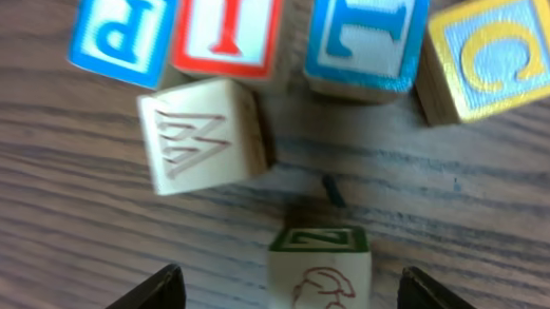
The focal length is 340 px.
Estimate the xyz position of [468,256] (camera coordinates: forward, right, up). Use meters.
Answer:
(0.116, 0.068, -0.036)

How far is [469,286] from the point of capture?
11.6 centimetres

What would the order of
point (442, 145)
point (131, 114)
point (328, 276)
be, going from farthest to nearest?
point (131, 114) → point (442, 145) → point (328, 276)

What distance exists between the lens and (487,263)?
115mm

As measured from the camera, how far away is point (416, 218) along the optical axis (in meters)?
0.119

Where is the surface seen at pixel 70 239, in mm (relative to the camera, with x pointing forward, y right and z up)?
(144, -84, -35)

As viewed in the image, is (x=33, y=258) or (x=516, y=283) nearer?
(x=516, y=283)

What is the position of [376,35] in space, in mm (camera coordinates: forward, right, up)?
(91, 27, 32)

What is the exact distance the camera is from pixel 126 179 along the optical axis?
0.138 metres

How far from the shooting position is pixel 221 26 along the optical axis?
3.88 inches

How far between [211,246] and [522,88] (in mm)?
113

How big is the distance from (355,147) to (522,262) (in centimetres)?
6.9

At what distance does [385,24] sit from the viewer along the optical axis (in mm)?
91

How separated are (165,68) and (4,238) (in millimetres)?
114

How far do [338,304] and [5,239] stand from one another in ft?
0.471

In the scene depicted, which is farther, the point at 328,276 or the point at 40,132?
the point at 40,132

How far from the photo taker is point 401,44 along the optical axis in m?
0.090

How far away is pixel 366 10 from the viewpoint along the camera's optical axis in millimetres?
91

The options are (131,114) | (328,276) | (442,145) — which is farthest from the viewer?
(131,114)

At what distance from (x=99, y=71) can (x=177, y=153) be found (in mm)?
35

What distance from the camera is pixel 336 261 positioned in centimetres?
9.3

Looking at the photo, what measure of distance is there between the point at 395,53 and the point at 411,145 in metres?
0.040

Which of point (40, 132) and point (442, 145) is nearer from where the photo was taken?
point (442, 145)
